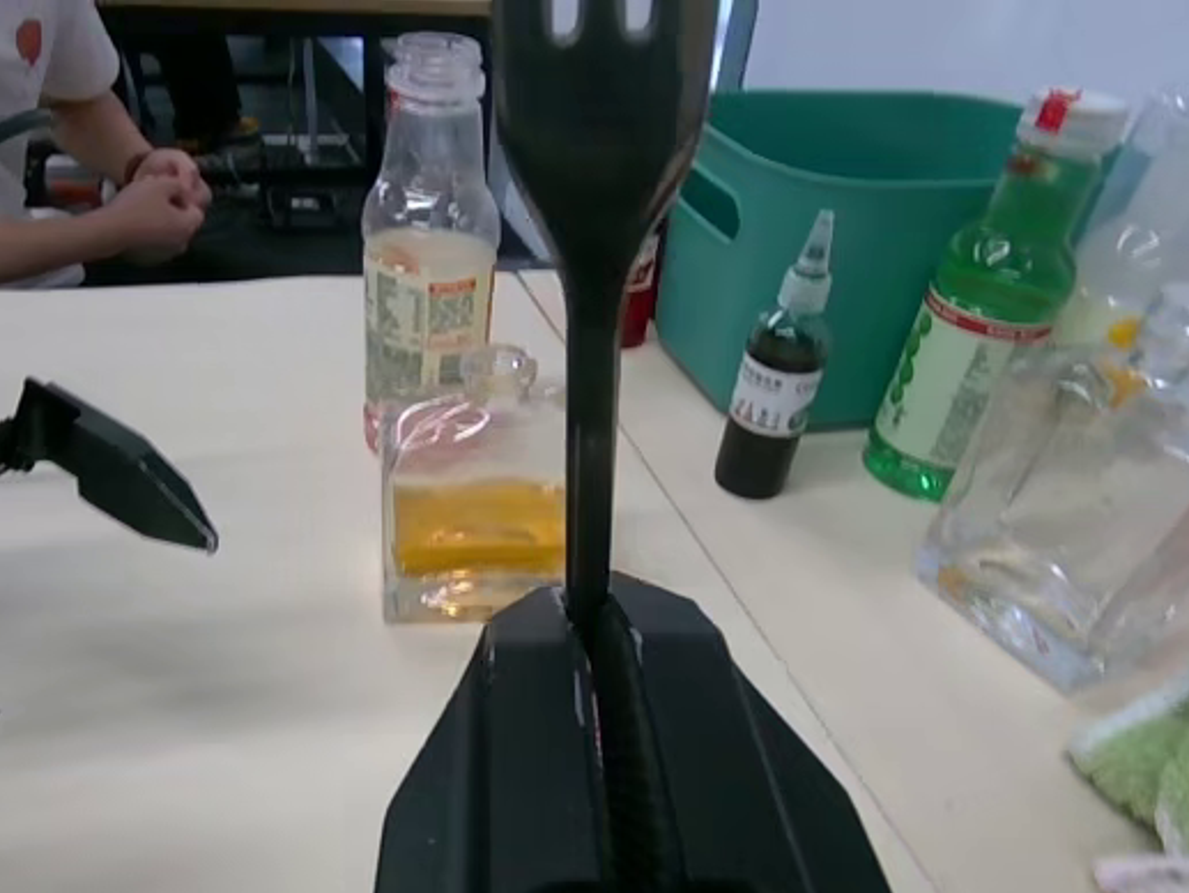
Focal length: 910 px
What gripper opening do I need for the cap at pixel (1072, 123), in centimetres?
Around 2.8 centimetres, I'd say.

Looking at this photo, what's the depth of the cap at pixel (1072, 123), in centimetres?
About 38.2 centimetres from the camera.

